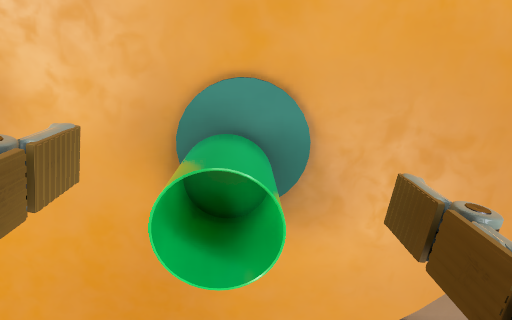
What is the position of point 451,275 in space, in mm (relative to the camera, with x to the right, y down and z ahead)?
(81, 48, 146)

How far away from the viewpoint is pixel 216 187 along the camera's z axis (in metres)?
0.36

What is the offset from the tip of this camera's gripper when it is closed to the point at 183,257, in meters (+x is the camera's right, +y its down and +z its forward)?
(-0.051, 0.070, 0.089)

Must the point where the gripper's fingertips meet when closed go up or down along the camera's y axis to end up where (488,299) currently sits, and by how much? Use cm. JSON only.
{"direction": "down", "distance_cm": 4.0}

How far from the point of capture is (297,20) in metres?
0.33

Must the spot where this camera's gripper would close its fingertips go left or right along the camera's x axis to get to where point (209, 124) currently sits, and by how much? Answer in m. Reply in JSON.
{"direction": "left", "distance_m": 0.037}

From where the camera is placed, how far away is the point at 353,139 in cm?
36.5

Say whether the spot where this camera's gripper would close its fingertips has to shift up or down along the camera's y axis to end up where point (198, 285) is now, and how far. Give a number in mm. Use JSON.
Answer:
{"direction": "down", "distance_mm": 87}

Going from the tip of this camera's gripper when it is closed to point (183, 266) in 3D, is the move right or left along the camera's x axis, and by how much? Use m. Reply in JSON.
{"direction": "left", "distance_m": 0.049}

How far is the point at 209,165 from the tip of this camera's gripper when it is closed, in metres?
0.05

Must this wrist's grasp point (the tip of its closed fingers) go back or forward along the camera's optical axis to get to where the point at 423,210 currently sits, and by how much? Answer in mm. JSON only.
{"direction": "back", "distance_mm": 28}

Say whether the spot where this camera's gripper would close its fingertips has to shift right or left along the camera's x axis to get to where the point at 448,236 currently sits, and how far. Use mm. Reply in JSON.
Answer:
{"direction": "right", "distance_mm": 91}

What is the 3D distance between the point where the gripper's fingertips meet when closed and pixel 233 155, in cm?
7.9

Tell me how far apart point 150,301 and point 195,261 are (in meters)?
0.17

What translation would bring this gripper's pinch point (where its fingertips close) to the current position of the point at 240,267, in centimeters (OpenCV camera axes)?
(-0.4, 7.9, 9.2)

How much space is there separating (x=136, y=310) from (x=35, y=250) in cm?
13.4

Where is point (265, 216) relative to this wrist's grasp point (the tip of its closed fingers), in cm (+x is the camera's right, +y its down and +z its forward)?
(1.8, 4.5, 13.7)

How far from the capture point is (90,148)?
1.192ft

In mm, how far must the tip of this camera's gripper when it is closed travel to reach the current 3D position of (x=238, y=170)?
45

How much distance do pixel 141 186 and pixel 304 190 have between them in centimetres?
17.5
